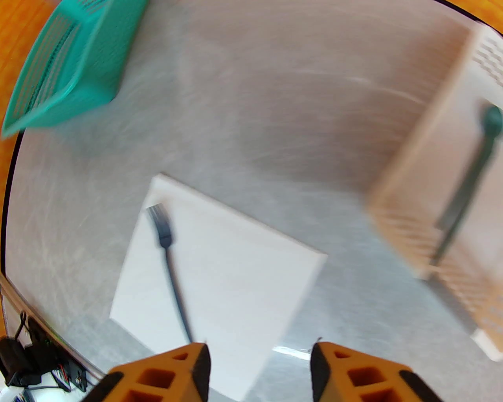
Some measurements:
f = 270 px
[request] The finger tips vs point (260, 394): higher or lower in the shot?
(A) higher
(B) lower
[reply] A
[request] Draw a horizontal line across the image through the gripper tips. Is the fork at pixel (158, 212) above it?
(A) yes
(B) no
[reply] A
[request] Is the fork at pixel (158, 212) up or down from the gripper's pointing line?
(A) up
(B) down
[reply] B
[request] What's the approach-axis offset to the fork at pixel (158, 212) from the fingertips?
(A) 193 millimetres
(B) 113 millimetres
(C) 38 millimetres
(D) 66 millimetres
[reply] A
